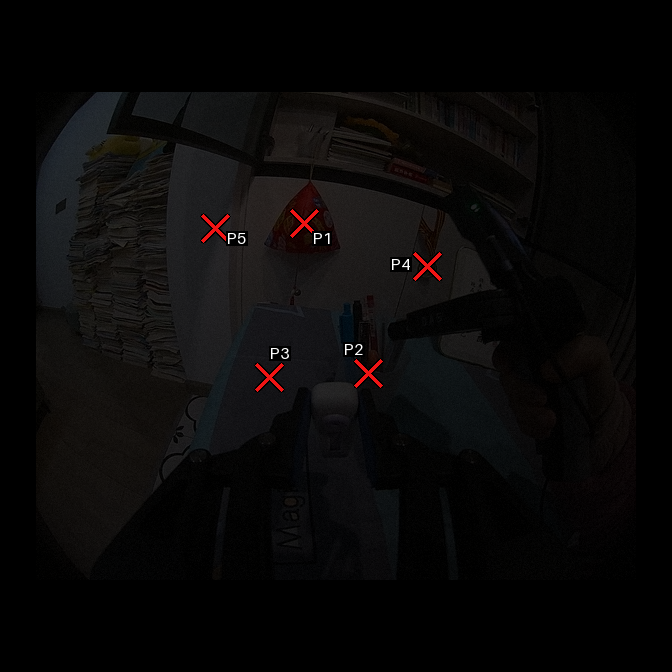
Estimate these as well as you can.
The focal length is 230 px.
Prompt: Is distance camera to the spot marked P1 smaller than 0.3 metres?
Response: No.

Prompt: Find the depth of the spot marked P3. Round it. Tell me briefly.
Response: The depth is 0.31 metres.

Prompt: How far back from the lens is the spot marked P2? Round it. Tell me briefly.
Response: It's 0.21 metres away.

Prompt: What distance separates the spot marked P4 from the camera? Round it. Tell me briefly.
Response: Roughly 0.67 metres from the viewpoint.

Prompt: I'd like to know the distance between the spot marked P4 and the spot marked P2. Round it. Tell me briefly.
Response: Best guess: 0.59 metres.

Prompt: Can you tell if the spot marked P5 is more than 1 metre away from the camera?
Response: No.

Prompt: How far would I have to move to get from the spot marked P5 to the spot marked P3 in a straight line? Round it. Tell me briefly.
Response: approx 0.48 metres

